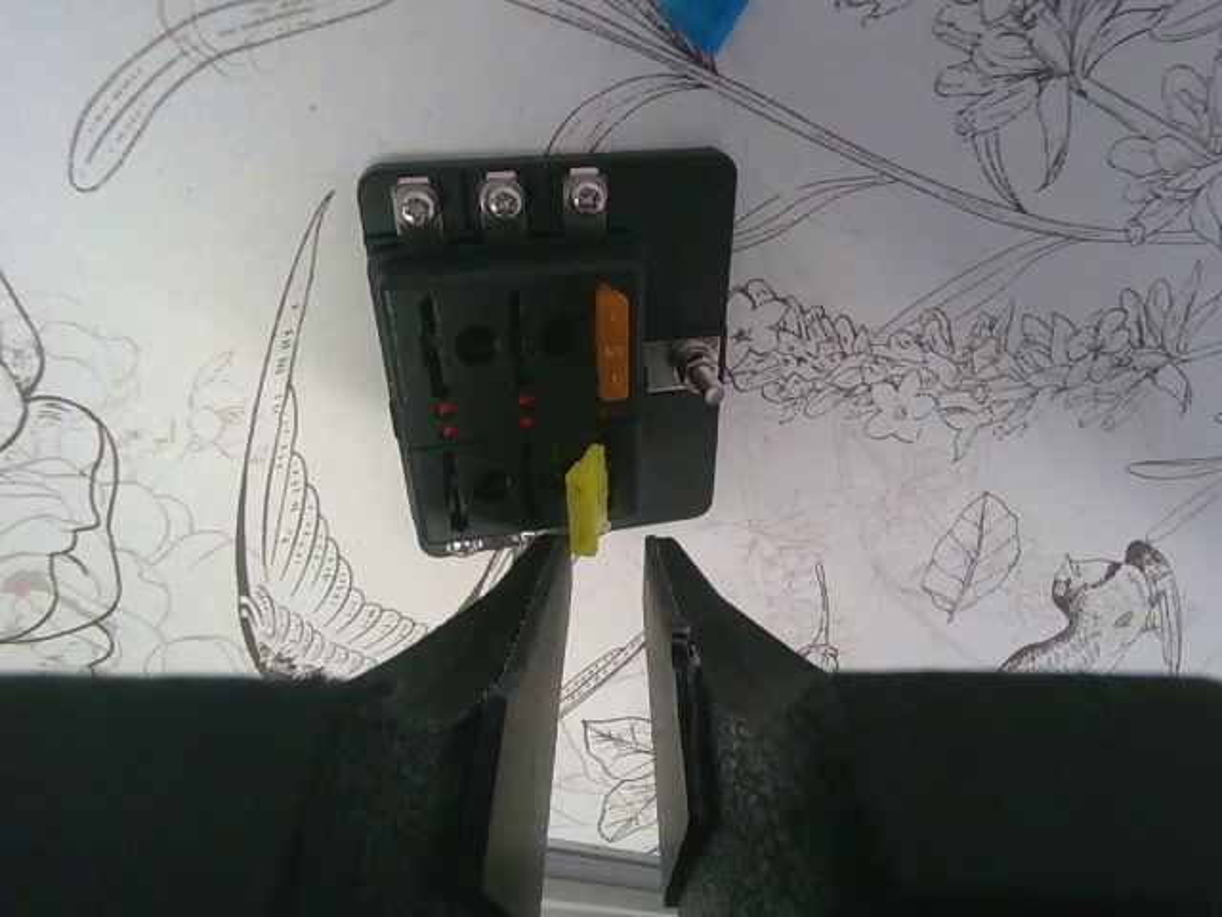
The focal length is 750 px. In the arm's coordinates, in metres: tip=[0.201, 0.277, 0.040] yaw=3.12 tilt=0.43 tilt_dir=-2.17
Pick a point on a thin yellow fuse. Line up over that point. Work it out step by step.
Thin yellow fuse: pixel (587, 476)
Where the gripper would land: (560, 474)
Offset right in the picture ≈ 0.000 m
Offset up in the picture ≈ 0.021 m
Picture right, in the arm's axes = (cos(yaw), sin(yaw)) = (cos(3.12), sin(3.12)) = (-1.000, 0.022)
Picture up, in the arm's axes = (-sin(yaw), cos(yaw)) = (-0.022, -1.000)
Move = offset right * picture right + offset up * picture up = 0.000 * (-1.000, 0.022) + 0.021 * (-0.022, -1.000) = (0.000, -0.021) m
Goal = tip + move = (0.201, 0.277) + (0.000, -0.021) = (0.201, 0.256) m
Length of the move = sqrt(0.000^2 + (-0.021)^2) = 0.021 m
Lined up already (within 0.02 m)? 0.021 >= 0.02, so no
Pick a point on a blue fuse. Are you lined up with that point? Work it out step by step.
Blue fuse: pixel (711, 37)
Where the gripper would land: (560, 474)
Offset right in the picture ≈ 0.030 m
Offset up in the picture ≈ 0.090 m
Picture right, in the arm's axes = (cos(yaw), sin(yaw)) = (cos(3.12), sin(3.12)) = (-1.000, 0.022)
Picture up, in the arm's axes = (-sin(yaw), cos(yaw)) = (-0.022, -1.000)
Move = offset right * picture right + offset up * picture up = 0.030 * (-1.000, 0.022) + 0.090 * (-0.022, -1.000) = (-0.032, -0.089) m
Goal = tip + move = (0.201, 0.277) + (-0.032, -0.089) = (0.169, 0.188) m
Length of the move = sqrt((-0.032)^2 + (-0.089)^2) = 0.095 m
Lined up (within 0.02 m)? 0.095 >= 0.02, so no
